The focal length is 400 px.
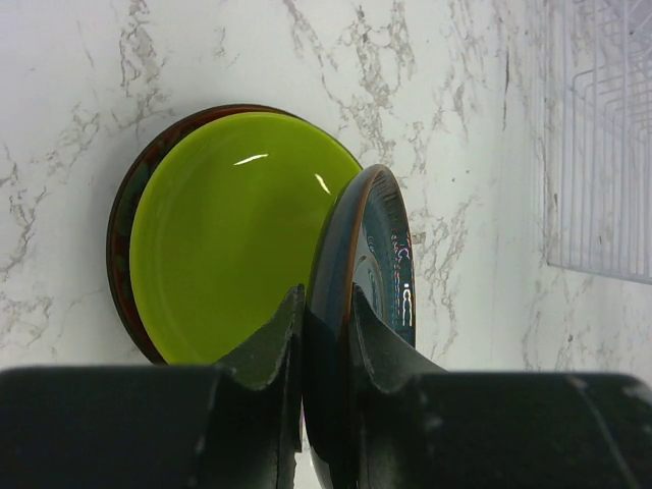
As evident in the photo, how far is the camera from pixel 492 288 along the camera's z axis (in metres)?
0.37

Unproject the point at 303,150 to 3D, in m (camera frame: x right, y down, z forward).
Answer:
(-0.016, -0.055, 0.228)

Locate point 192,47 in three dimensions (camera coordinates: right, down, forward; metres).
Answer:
(-0.076, -0.108, 0.216)

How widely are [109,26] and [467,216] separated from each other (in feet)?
0.95

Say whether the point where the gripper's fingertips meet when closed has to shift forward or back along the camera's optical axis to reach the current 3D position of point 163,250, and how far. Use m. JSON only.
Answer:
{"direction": "forward", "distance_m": 0.033}

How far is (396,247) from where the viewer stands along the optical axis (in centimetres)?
22.3

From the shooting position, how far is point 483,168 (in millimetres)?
371

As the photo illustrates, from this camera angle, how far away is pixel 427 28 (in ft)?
1.09

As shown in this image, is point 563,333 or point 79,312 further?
point 563,333

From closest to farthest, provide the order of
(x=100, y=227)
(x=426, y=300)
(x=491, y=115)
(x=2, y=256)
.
(x=2, y=256) → (x=100, y=227) → (x=426, y=300) → (x=491, y=115)

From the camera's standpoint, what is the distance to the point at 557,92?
1.524 ft

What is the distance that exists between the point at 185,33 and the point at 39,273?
142 millimetres

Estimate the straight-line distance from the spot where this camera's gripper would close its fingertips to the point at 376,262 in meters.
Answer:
0.07

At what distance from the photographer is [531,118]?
42.7 cm

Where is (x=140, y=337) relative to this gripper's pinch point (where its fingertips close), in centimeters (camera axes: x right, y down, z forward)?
(-8.6, 2.3, 3.2)

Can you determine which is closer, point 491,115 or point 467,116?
point 467,116

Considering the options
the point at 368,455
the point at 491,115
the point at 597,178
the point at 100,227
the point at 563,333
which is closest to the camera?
the point at 368,455

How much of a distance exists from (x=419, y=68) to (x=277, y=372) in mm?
313

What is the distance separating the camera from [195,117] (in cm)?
19.3

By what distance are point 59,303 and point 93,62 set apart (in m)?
0.11

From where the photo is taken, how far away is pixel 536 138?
431 millimetres

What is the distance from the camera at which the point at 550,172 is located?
0.45 meters

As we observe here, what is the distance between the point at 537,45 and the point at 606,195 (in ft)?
0.77

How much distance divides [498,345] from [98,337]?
1.089 ft

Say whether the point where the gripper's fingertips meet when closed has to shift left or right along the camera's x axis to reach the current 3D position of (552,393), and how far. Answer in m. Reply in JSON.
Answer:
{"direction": "right", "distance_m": 0.020}

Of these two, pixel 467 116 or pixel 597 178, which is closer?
pixel 467 116

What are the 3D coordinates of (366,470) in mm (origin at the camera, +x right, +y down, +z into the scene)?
(6, 39, 70)
